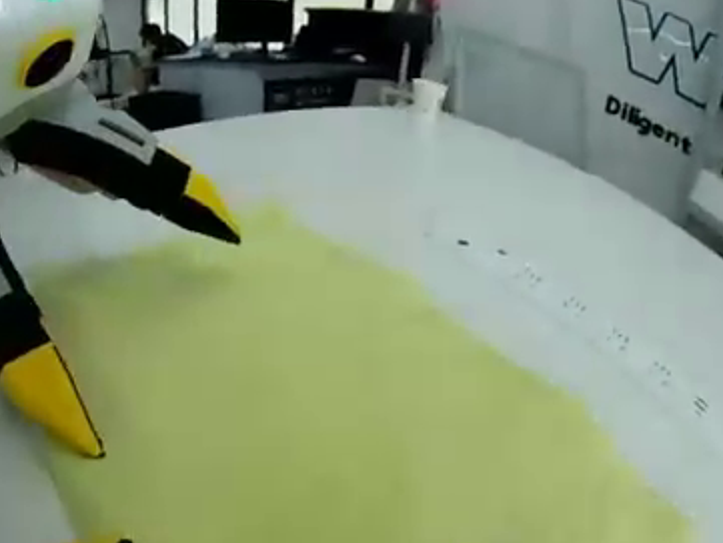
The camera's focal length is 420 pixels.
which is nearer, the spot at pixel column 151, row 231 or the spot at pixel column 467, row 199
The spot at pixel column 151, row 231.
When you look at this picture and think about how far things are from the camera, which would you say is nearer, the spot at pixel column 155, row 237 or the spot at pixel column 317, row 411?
The spot at pixel column 317, row 411.
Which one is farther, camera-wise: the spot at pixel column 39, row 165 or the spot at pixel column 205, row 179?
The spot at pixel column 205, row 179.
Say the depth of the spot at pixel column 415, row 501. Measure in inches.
6 inches.
